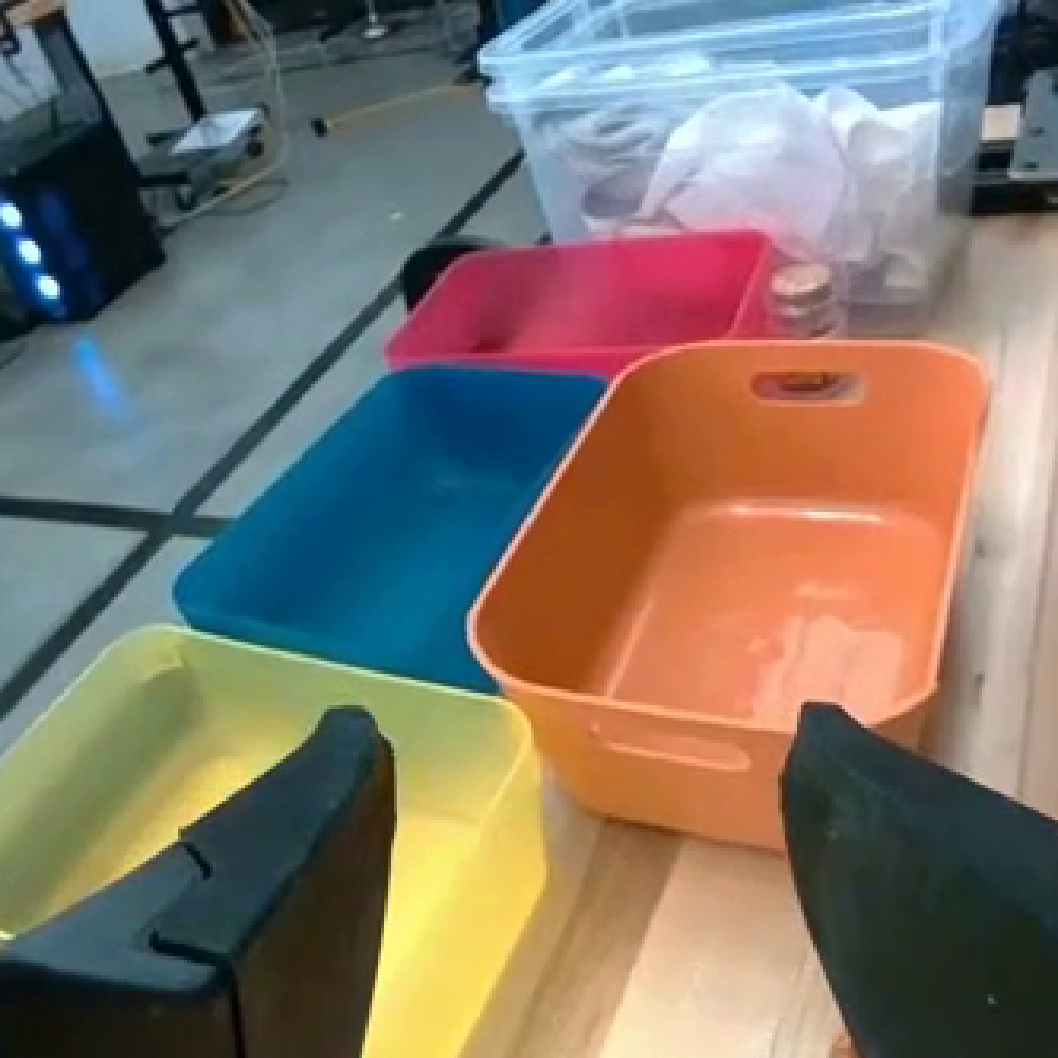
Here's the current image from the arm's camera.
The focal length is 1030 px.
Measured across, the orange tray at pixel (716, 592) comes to 17.1 centimetres.
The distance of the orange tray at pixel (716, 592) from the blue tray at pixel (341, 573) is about 17.8 centimetres.
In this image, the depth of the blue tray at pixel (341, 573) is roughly 49.7 centimetres.
